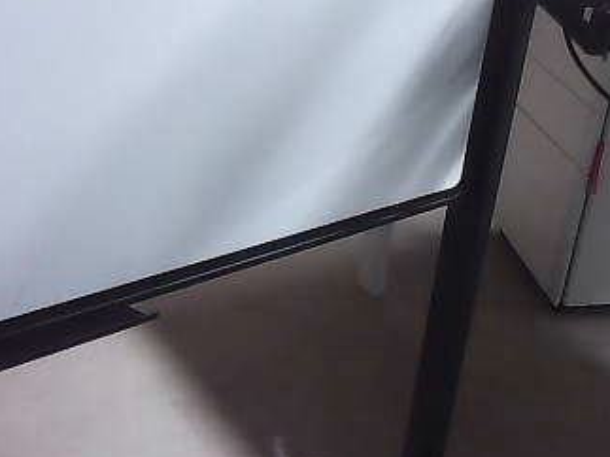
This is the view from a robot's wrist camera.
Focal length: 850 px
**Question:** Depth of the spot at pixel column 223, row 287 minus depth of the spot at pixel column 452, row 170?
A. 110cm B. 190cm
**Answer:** A

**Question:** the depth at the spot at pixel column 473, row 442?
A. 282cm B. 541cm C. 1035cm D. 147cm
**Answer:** D

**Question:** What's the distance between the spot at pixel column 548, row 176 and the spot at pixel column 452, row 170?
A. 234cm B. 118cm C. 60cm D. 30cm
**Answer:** B

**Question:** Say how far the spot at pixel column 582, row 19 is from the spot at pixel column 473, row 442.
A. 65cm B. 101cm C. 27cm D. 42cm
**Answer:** B

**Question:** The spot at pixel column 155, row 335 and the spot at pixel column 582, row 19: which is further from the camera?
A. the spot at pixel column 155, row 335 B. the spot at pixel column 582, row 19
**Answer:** A

